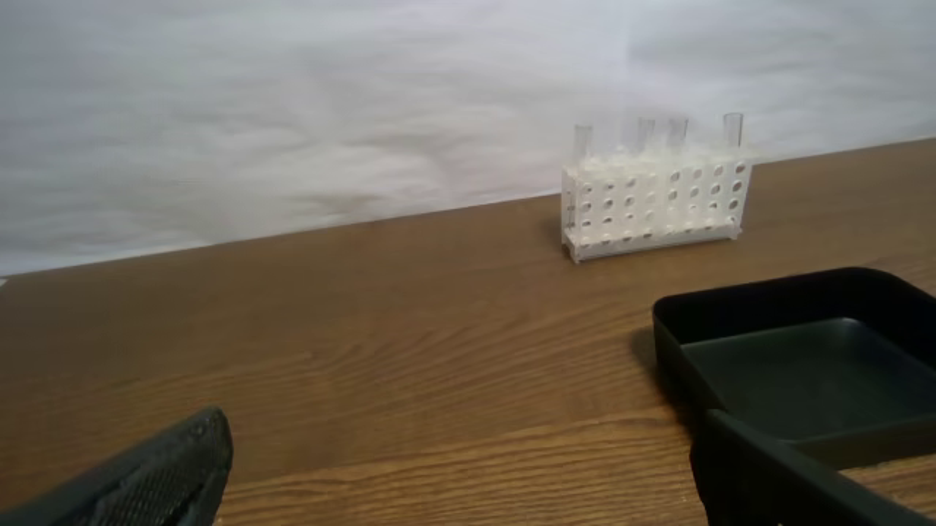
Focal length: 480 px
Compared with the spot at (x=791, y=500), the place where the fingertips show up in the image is higher.
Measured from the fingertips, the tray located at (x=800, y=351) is 13.9 inches away.
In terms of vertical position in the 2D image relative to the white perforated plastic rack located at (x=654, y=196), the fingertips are further down.
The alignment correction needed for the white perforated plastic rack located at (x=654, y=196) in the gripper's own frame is 6.6 inches to the right and 2.9 inches down.
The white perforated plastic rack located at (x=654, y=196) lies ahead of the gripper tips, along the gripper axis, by 15.1 inches.
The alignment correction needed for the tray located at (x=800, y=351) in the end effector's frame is 9.3 inches to the right and 5.4 inches down.
